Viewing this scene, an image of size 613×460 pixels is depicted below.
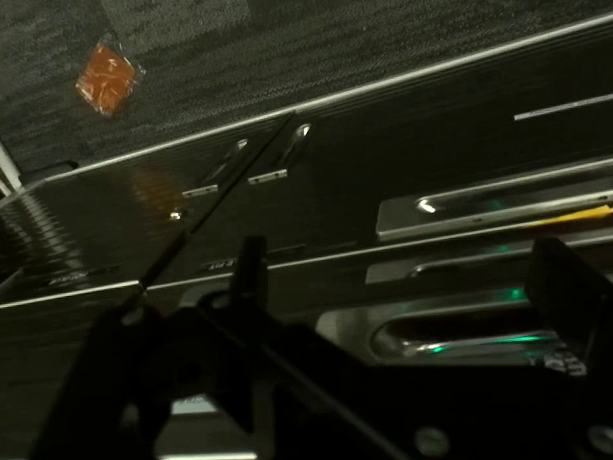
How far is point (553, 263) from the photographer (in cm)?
14.3

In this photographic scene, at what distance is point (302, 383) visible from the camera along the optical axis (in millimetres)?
82

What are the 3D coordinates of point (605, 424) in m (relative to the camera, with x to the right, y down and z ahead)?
(0.043, 0.028, 0.069)

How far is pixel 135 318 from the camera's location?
0.107 metres

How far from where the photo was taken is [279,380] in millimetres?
90

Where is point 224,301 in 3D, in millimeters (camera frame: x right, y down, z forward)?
(-20, 17, 115)

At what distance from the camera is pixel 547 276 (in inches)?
5.83

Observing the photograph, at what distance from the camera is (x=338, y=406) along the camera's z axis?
7.6 centimetres

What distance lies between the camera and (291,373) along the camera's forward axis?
0.277 ft

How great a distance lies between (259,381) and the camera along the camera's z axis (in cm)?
9.5

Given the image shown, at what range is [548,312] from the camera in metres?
0.147
